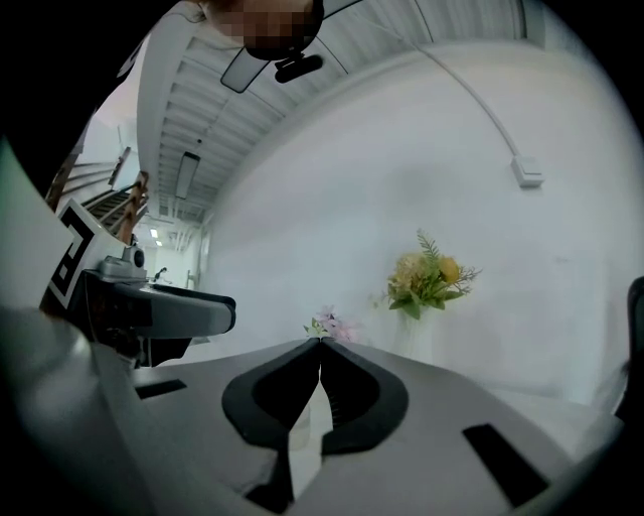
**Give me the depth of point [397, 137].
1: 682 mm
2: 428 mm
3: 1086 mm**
2

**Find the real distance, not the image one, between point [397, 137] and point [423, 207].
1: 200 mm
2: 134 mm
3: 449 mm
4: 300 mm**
4

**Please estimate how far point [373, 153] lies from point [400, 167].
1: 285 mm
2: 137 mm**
2

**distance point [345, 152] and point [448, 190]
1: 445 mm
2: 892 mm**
1

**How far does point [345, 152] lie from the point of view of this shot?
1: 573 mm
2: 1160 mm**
1

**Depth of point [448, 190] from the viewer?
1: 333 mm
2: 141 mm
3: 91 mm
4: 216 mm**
1

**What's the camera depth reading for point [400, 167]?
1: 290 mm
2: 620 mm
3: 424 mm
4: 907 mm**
3

